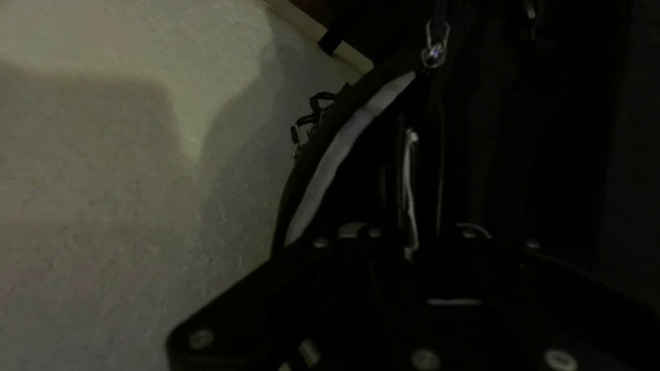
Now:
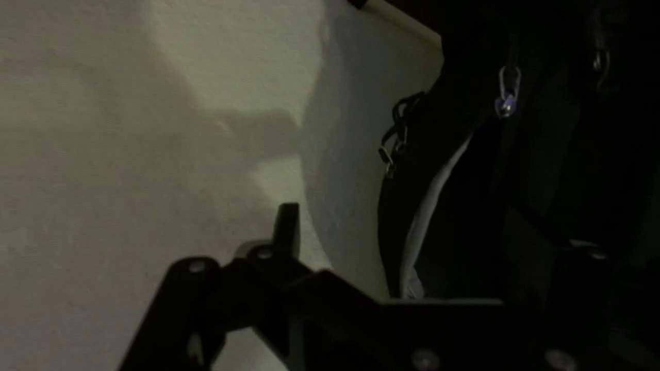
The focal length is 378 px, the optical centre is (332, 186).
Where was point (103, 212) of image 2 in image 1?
out of view
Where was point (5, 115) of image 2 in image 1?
out of view
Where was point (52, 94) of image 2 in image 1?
out of view
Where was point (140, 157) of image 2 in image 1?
[35, 110]
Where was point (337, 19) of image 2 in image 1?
[306, 53]
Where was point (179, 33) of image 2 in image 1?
[127, 18]
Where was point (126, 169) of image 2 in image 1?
[9, 117]
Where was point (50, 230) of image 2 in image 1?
out of view
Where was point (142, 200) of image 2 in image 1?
[19, 153]
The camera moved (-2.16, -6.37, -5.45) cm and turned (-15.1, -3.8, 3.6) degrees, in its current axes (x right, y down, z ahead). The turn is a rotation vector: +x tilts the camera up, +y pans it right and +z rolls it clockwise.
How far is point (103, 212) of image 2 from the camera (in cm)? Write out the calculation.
In image 1: out of view, so can't triangulate
Estimated depth ≈ 22.4 cm
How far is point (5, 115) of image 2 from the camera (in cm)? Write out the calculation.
In image 1: out of view, so can't triangulate
Estimated depth ≈ 22.2 cm
